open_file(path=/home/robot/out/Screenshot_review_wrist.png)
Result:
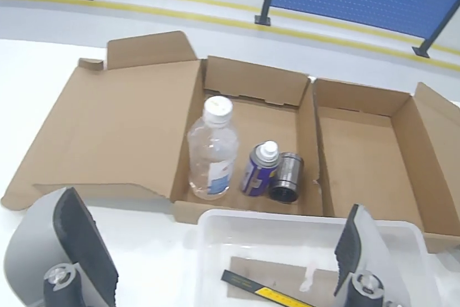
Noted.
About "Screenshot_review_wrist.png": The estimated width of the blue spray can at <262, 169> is 4.3 cm.
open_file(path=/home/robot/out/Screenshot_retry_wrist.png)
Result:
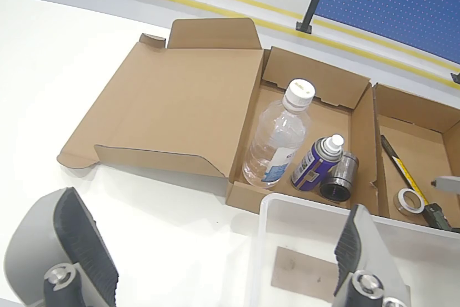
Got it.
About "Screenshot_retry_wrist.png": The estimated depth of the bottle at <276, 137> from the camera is 32.9 cm.
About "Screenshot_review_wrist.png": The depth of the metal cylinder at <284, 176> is 42.2 cm.
